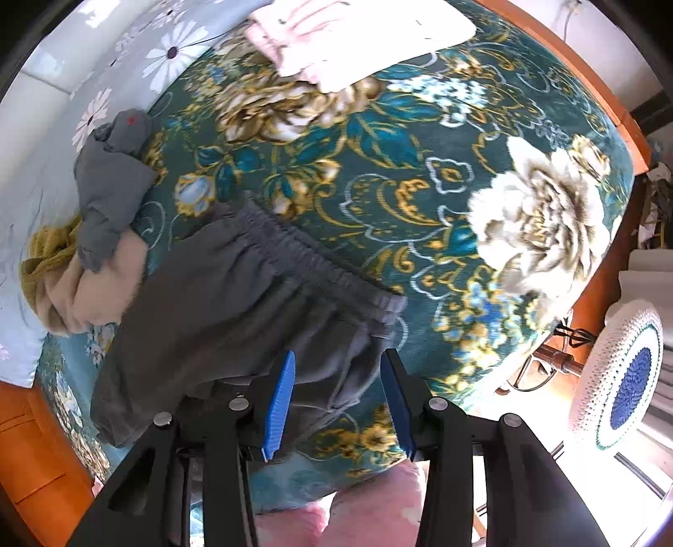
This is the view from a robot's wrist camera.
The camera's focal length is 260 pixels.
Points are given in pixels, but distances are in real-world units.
The segment joining the spot at 219,183 and the spot at 493,309 has a length of 0.370 m.
The camera depth at the spot at 471,126 is 0.235 m.
From the lens, the spot at 251,403 is about 0.076 m away.
The camera is separated from the spot at 219,183 by 0.299 m.
